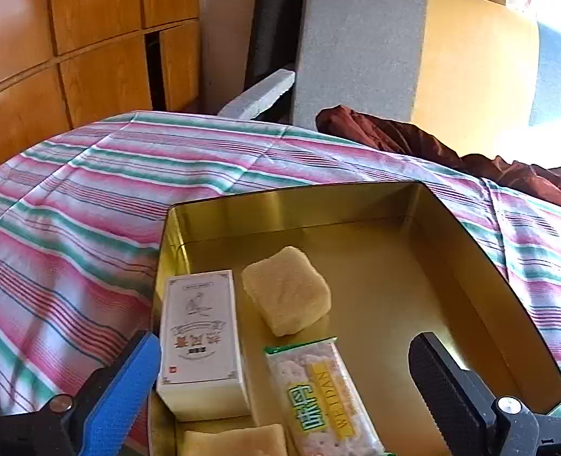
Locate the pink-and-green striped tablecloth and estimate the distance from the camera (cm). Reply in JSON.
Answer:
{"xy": [70, 213], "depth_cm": 38.6}

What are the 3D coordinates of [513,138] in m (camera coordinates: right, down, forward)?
(0.730, -0.290, 0.830)

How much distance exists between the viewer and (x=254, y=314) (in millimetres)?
276

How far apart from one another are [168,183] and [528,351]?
0.46 m

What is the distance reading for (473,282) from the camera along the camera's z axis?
0.28m

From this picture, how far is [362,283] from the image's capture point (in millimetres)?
301

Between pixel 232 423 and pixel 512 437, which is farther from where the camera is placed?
pixel 232 423

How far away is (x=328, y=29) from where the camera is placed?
889 millimetres

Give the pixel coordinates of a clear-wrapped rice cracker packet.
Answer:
(328, 408)

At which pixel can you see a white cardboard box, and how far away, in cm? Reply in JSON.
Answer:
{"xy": [201, 343], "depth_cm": 19.4}

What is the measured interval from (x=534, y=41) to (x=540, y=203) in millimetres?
687

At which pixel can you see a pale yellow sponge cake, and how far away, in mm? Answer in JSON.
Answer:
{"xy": [286, 296], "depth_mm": 249}

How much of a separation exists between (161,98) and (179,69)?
143 mm

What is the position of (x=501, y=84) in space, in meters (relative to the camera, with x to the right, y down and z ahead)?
(0.663, -0.442, 0.771)

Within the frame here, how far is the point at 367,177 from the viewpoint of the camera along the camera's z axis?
0.44 m

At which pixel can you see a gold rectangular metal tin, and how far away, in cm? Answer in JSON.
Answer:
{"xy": [448, 251], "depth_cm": 31.1}

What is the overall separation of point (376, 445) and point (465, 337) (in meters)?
0.14

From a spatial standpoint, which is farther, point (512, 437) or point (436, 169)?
point (436, 169)

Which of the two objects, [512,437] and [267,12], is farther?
[267,12]

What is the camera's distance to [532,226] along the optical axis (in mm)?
376

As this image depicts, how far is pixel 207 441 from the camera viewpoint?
0.16 meters

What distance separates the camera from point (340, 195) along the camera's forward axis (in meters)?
0.35
